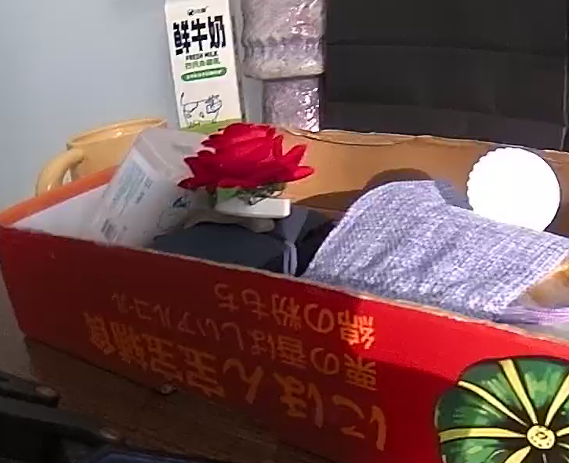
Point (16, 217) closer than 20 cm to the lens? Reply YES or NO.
NO

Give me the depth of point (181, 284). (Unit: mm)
199 mm

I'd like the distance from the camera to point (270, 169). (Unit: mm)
270 mm

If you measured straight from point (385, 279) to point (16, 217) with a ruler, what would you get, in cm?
22.1 cm

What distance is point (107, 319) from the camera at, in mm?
242 mm

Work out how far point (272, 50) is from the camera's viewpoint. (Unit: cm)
63.5 cm

